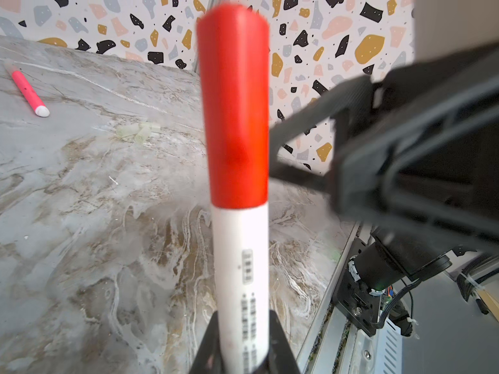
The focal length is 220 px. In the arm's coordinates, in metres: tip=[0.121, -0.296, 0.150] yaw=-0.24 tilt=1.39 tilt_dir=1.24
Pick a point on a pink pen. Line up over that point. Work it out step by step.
Pink pen: pixel (32, 98)
Spot straight below the gripper: (247, 327)
Gap right in the image ≈ -0.278 m
Gap up in the image ≈ 0.292 m
Image right, in the arm's axes = (cos(yaw), sin(yaw)) = (cos(-0.24), sin(-0.24)) = (0.971, -0.238)
Image up, in the arm's axes = (-sin(yaw), cos(yaw)) = (0.238, 0.971)
Move = gap right × image right + gap up × image up = -0.278 × (0.971, -0.238) + 0.292 × (0.238, 0.971) = (-0.200, 0.350) m
New position = tip + move = (0.121, -0.296) + (-0.200, 0.350) = (-0.079, 0.054) m
Distance to move = √((-0.200)² + 0.350²) = 0.403 m
Lined up to begin with (within 0.02 m)? 0.403 ≥ 0.02, so no
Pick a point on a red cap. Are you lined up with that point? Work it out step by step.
Red cap: pixel (233, 31)
Spot straight below the gripper: (247, 327)
Gap right in the image ≈ -0.046 m
Gap up in the image ≈ 0.010 m
Image right, in the arm's axes = (cos(yaw), sin(yaw)) = (cos(-0.24), sin(-0.24)) = (0.971, -0.238)
Image up, in the arm's axes = (-sin(yaw), cos(yaw)) = (0.238, 0.971)
Move = gap right × image right + gap up × image up = -0.046 × (0.971, -0.238) + 0.010 × (0.238, 0.971) = (-0.042, 0.021) m
New position = tip + move = (0.121, -0.296) + (-0.042, 0.021) = (0.079, -0.275) m
Distance to move = √((-0.042)² + 0.021²) = 0.047 m
Lined up (within 0.02 m)? 0.047 ≥ 0.02, so no
